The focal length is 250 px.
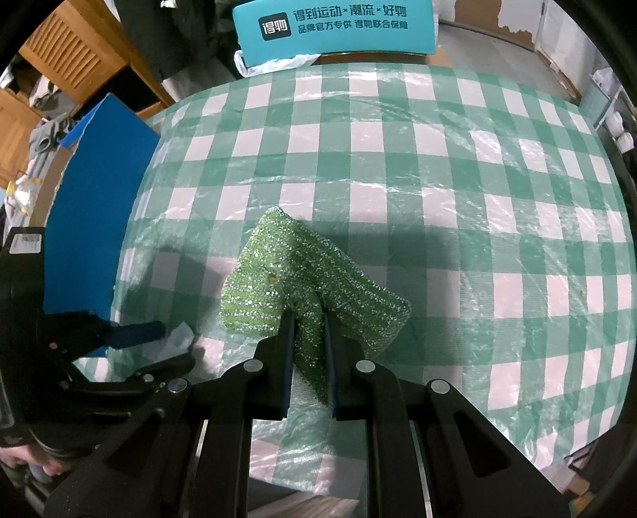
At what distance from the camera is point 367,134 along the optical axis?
203 millimetres

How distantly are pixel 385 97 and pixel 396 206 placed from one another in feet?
0.404

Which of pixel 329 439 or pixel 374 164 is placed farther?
pixel 374 164

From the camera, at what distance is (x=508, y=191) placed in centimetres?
16.0

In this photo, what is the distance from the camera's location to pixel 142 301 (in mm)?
199

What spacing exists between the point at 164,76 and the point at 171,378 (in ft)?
2.044

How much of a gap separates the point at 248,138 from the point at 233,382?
0.767 feet

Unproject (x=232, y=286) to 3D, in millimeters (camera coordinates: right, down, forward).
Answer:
(-44, 16, 137)

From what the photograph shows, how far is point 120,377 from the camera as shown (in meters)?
0.182

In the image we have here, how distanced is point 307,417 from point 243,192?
19.4 centimetres

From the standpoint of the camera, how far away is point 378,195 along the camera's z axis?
0.625 feet

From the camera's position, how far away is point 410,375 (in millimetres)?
144

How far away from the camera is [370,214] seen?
18.8 centimetres

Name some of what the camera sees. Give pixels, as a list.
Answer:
- teal box [334, 28]

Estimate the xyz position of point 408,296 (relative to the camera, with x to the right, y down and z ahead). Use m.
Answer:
(0.072, 0.028, 0.164)

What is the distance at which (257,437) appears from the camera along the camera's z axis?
0.140 meters

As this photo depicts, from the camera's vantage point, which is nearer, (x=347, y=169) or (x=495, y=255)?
(x=495, y=255)

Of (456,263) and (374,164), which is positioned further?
(374,164)
